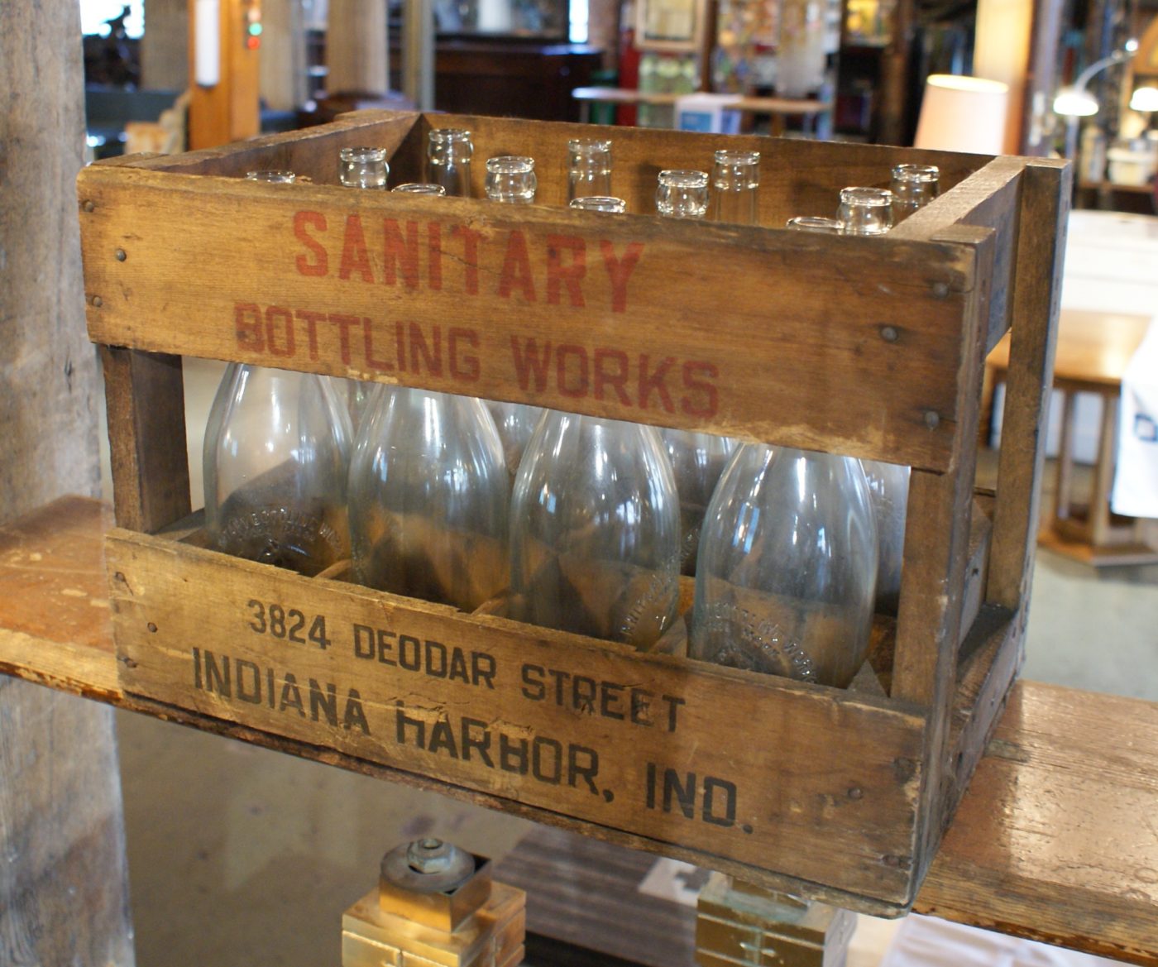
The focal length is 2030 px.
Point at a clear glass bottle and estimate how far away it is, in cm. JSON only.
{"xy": [876, 472], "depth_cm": 117.6}
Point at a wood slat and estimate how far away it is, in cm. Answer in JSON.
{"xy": [547, 308], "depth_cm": 100.2}
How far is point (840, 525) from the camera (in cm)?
109.9
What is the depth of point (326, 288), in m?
1.048
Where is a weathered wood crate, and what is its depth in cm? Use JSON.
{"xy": [621, 362], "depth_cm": 99.3}
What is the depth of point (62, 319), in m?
1.460
